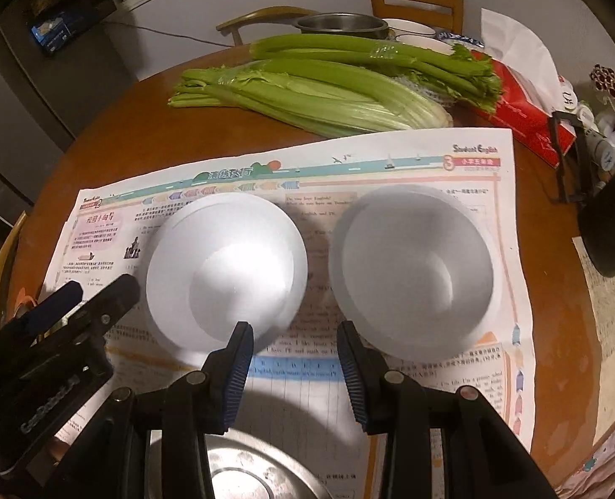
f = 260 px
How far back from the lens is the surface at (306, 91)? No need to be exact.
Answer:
Around 23 cm
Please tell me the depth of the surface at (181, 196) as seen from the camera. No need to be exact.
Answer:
Around 24 cm
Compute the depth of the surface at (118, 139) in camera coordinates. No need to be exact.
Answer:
Around 33 cm
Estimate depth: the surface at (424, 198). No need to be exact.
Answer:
Around 15 cm
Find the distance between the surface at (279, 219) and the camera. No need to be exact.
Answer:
Around 15 cm
